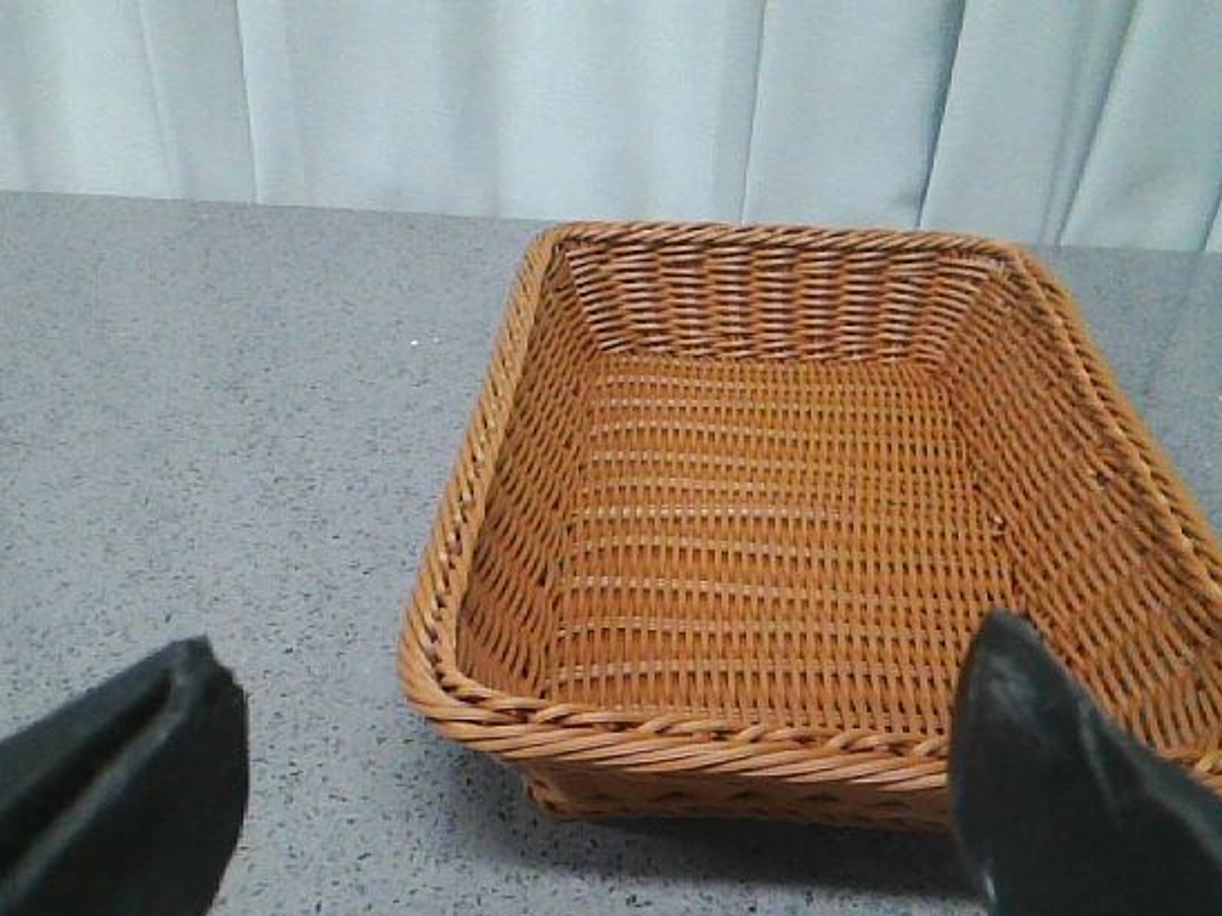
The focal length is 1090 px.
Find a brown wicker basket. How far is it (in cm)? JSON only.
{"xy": [847, 736], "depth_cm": 26.9}
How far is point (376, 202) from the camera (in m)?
0.708
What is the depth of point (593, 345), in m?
0.534
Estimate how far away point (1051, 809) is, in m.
0.087
